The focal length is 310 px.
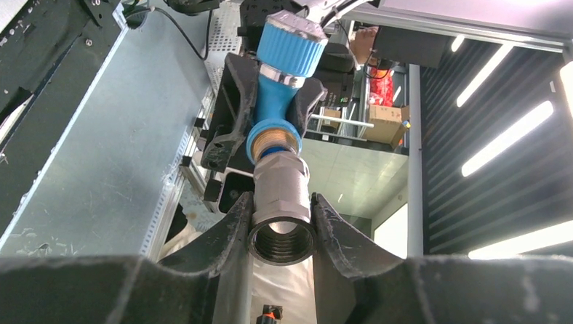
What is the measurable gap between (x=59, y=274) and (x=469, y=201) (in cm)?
373.7

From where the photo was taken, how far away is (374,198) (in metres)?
5.052

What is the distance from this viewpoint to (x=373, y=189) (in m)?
4.915

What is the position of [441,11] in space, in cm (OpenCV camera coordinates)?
(38.3, -37.2, 76.4)

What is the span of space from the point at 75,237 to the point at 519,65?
3.570 meters

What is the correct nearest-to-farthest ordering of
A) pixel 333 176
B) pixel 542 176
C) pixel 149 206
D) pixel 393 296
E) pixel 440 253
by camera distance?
pixel 393 296
pixel 149 206
pixel 542 176
pixel 440 253
pixel 333 176

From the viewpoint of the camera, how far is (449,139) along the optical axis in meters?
3.858

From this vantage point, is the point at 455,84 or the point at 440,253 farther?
the point at 455,84

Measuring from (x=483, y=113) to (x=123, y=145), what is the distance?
3.630 m

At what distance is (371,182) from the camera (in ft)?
15.858

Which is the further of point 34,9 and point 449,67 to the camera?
point 449,67

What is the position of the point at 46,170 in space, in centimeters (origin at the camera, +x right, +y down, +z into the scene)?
(-29.9, 1.0, 38.6)

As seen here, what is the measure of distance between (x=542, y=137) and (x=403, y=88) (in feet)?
8.238

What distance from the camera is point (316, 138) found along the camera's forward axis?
4593mm

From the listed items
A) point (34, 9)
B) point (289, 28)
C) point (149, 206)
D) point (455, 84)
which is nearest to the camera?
point (289, 28)

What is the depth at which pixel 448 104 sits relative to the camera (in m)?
4.044

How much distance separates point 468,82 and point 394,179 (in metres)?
1.642

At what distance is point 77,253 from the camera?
1.540 feet

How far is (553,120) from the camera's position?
2337 millimetres

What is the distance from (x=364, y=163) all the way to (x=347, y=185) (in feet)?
1.806

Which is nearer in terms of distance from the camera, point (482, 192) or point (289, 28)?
point (289, 28)

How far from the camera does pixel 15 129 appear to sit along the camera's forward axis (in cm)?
33.6

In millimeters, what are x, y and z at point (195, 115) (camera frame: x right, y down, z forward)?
(-253, -130, 864)
